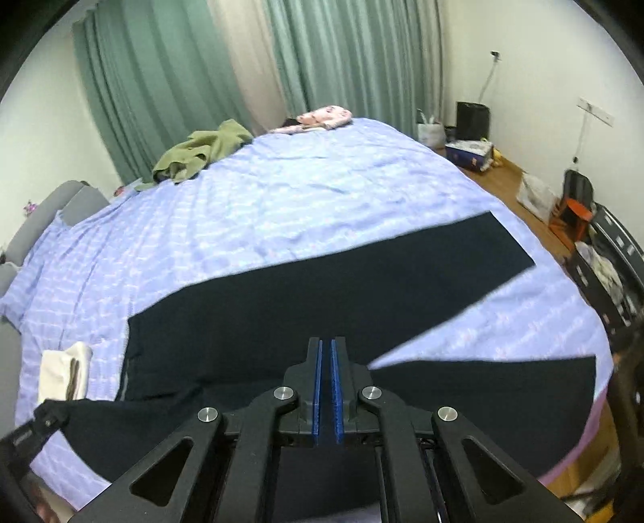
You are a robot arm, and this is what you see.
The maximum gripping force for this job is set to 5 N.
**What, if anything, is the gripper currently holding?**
The gripper does not appear to be holding anything.

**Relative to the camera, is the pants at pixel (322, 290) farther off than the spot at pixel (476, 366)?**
yes

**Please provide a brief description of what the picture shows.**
A wide-angle view shows a black gripper in front of a bed with a blue patterned cover, on which black trousers are laid out, with green curtains behind and various items along a white wall.

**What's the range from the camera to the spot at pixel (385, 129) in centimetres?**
105.8 cm

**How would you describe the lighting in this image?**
Bright and fairly even indoor lighting.

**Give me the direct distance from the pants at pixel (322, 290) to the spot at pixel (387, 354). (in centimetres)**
15.5 cm

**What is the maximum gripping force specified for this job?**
5 N

